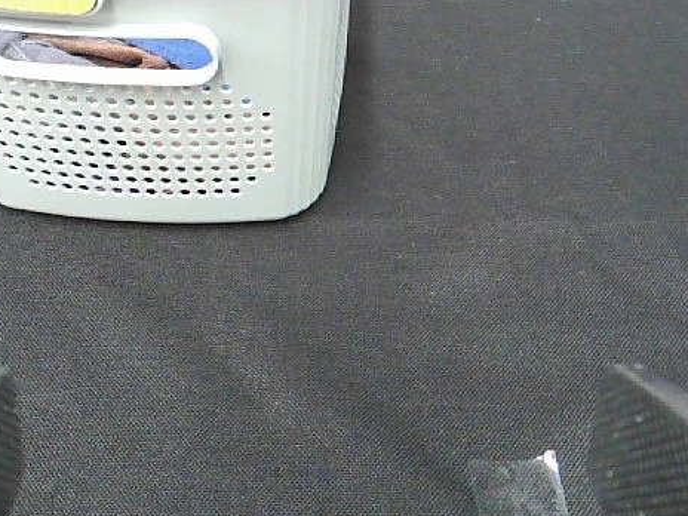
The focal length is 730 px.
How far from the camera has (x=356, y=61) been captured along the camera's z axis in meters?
0.585

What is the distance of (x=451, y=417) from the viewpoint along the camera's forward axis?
395mm

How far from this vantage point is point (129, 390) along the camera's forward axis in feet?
1.298

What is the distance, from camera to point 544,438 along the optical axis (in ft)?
1.279

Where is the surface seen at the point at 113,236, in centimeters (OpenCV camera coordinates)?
(-14.7, -1.4, 46.2)

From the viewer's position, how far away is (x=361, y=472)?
374mm

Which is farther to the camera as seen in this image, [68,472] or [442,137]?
[442,137]

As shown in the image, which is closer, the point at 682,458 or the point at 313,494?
the point at 682,458

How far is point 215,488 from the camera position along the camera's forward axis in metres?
0.365

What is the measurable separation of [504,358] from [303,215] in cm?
15.6

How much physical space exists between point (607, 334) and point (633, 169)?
0.144 meters

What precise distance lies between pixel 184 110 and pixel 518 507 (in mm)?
262

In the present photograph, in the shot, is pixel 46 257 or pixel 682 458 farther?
pixel 46 257

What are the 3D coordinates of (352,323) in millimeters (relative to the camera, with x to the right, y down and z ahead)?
(5, 38, 428)

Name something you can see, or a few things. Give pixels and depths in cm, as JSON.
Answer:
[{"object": "basket", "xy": [165, 126], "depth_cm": 39.5}]

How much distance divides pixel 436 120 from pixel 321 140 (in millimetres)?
138

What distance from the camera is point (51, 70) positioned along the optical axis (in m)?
0.362

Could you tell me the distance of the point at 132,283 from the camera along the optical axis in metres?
0.439
